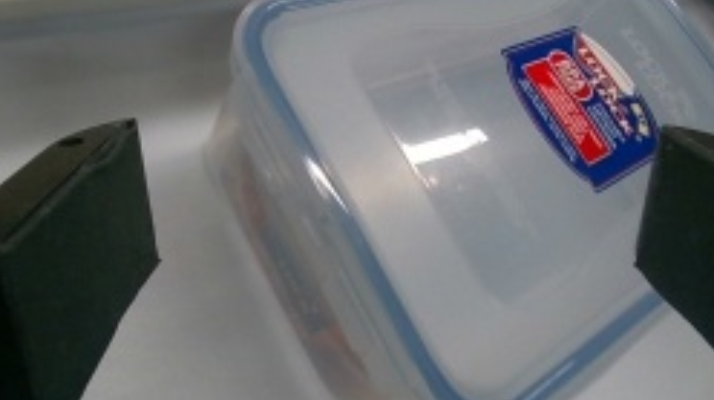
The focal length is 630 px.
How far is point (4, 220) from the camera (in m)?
0.072
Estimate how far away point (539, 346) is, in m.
0.151
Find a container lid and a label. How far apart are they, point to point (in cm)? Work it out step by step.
Container lid: pixel (473, 82), depth ≈ 17.9 cm
Label: pixel (577, 90), depth ≈ 19.6 cm
Gap in the image plane ≈ 3.6 cm
Depth gap = 19.6 − 17.9 = 1.7 cm
Total distance = √(gap in the image plane² + depth gap²) = √(3.6² + 1.7²) = 4.0 cm
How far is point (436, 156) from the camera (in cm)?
16.2
